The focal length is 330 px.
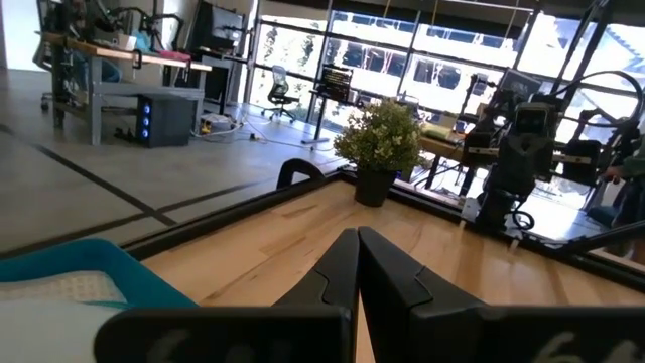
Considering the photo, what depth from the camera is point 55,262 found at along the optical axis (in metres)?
0.259

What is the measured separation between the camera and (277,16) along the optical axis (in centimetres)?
485.0

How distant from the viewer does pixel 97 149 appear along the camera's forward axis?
291.7cm

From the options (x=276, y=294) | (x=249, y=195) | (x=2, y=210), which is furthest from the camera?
(x=249, y=195)

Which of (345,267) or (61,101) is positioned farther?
(61,101)

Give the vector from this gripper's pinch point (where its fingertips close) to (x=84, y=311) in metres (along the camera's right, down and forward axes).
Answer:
(-0.173, 0.066, 0.109)

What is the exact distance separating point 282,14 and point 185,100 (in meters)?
2.263

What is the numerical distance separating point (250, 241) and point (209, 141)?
12.527ft

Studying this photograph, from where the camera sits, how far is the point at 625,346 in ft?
0.117

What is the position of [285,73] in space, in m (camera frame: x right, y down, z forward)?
(-0.605, -1.703, 4.959)

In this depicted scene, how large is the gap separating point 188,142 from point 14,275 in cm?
383.2

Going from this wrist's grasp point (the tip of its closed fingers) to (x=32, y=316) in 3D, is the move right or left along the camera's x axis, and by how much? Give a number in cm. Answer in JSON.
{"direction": "left", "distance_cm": 18.9}

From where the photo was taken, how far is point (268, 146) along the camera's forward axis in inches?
171.65

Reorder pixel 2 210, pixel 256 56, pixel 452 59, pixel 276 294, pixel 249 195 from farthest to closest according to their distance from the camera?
1. pixel 256 56
2. pixel 452 59
3. pixel 249 195
4. pixel 2 210
5. pixel 276 294

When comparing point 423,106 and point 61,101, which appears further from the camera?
point 423,106

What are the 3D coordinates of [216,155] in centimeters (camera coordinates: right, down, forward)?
(-118.9, -31.8, 354.6)

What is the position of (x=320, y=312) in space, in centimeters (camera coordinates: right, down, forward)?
(0.0, 1.4, 3.5)

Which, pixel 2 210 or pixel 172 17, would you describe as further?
pixel 172 17

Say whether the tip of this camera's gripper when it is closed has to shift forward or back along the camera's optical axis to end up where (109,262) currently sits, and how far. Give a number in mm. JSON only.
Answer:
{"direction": "forward", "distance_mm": 162}

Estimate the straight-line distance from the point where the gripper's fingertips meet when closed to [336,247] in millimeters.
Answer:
23

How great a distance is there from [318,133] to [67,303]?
15.631 feet

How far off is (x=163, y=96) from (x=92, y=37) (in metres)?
0.736

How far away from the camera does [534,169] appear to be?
497 mm

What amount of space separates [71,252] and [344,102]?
4.497 metres

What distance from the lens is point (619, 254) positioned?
2.205ft

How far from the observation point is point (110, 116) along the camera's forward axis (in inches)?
136.08

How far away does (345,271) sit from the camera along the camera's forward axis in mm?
73
